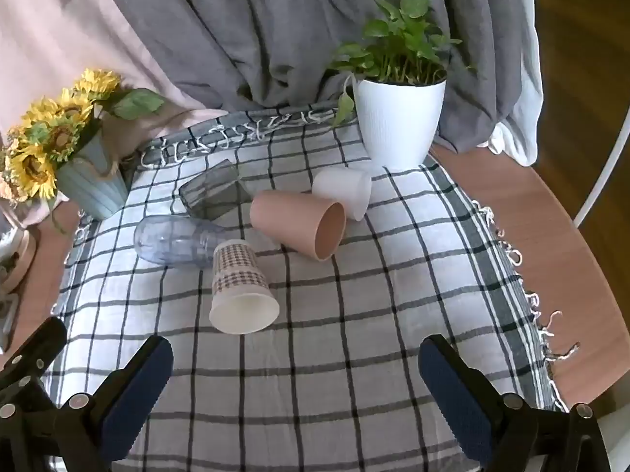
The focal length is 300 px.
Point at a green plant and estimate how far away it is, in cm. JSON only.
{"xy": [394, 64], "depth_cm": 35.2}
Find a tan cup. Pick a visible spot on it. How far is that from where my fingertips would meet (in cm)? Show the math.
Where the fingertips would meet: pixel (297, 334), depth ≈ 12.9 cm
Tan cup: pixel (308, 223), depth ≈ 32.4 cm
Ahead = object depth - fingertip depth = 32.4 - 12.9 = 19.5 cm
Right of the fingertips ≈ 1.4 cm
Down from the fingertips ≈ -6.7 cm
Distance = √(ahead² + right² + down²) = √(19.5² + 1.4² + (-6.7)²) = 20.7 cm
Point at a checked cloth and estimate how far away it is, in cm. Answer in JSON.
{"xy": [315, 409], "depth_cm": 27.0}
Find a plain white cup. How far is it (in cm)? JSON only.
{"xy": [348, 186], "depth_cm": 35.6}
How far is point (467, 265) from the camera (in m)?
0.330
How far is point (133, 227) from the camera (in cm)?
47.9
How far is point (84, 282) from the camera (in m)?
0.422
